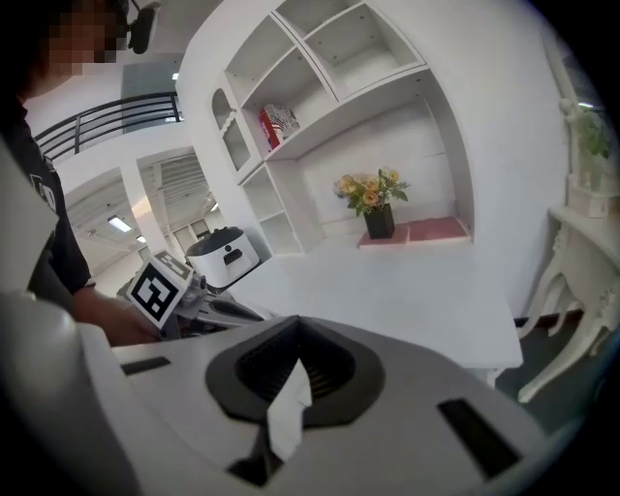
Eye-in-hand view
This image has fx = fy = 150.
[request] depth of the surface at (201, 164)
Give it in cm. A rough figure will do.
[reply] Roughly 149 centimetres
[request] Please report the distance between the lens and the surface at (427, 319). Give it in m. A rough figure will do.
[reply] Roughly 0.21 metres
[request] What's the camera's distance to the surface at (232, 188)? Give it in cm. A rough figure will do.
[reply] Roughly 128 centimetres
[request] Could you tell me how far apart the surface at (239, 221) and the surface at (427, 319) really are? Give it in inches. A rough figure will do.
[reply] Roughly 64 inches
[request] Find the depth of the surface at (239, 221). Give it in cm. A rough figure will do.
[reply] Roughly 149 centimetres
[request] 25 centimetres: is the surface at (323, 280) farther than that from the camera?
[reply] Yes
